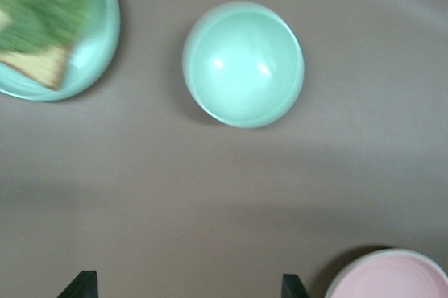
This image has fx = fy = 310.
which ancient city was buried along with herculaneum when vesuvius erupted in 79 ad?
pompeii was buried along with herculaneum.

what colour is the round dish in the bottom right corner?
pink with a pale rim

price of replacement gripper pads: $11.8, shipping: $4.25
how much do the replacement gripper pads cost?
$11.8

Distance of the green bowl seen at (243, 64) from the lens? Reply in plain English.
Depth: 400 mm.

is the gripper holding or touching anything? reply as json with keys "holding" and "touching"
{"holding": null, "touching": null}

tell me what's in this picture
a mint green bowl, a pink dish and a plate with bread and something leafy green sit on a grey-brown surface, with two dark gripper tips at the bottom edge.

